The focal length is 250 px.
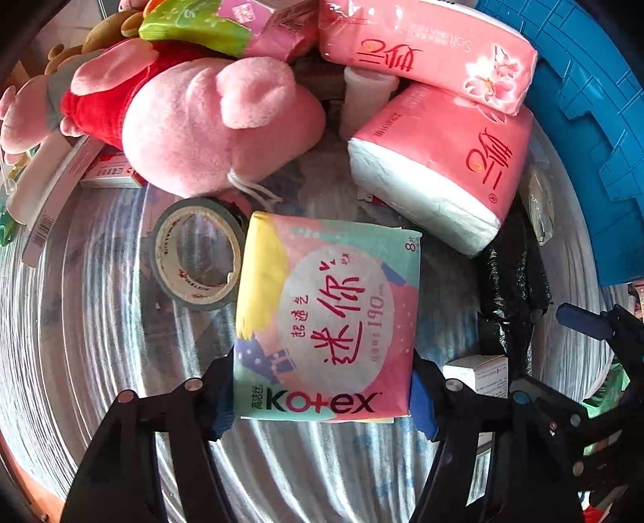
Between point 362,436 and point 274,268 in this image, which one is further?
point 362,436

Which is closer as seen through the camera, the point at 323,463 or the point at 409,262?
the point at 409,262

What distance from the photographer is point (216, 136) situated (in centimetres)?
8.9

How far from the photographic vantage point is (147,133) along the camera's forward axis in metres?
0.078

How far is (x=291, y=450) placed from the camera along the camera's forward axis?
114 mm

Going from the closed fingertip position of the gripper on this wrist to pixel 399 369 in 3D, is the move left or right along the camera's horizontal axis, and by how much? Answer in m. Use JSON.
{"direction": "right", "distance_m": 0.029}

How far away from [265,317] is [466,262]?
0.134 metres

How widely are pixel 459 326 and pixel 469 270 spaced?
0.124ft

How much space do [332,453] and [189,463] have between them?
0.339 feet

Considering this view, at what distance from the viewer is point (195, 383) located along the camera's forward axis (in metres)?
0.072

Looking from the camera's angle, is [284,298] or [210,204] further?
[210,204]

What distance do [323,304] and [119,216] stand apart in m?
0.163

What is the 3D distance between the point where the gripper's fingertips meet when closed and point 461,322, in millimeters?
88

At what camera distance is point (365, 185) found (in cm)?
13.6

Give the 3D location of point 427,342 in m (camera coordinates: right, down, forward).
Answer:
(0.062, 0.041, 0.133)

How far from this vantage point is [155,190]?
0.462 feet

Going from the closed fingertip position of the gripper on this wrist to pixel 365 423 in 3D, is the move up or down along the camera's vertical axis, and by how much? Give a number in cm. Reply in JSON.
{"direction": "down", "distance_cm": 5.3}

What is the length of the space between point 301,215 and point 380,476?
0.171 metres

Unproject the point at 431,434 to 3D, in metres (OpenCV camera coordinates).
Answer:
(0.035, 0.052, 0.062)

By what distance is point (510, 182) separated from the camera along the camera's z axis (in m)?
0.095

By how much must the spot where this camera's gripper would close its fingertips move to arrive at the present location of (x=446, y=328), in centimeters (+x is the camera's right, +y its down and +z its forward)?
(7.6, -0.1, 0.5)

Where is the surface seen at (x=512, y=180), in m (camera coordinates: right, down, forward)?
(0.100, -0.048, 0.096)

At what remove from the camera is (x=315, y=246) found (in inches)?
3.39

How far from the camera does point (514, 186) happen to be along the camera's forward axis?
3.81 inches

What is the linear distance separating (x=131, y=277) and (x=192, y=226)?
5.4 centimetres
